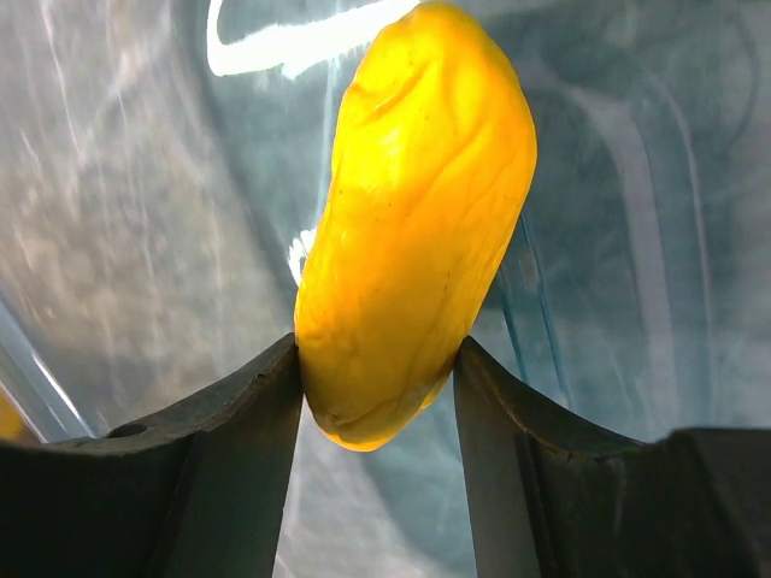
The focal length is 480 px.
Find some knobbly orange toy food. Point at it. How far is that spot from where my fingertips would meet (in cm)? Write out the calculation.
Where the fingertips would meet: at (377, 345), depth ~ 14.9 cm
Knobbly orange toy food: at (435, 151), depth ~ 8.8 cm
Ahead = object depth - fingertip depth = 8.8 - 14.9 = -6.1 cm
Right of the fingertips ~ 1.3 cm
Down from the fingertips ~ -4.4 cm
Total distance = sqrt(ahead**2 + right**2 + down**2) = sqrt((-6.1)**2 + 1.3**2 + (-4.4)**2) = 7.6 cm
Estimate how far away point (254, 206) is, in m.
0.172
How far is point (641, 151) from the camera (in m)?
0.128
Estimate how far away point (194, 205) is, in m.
0.179
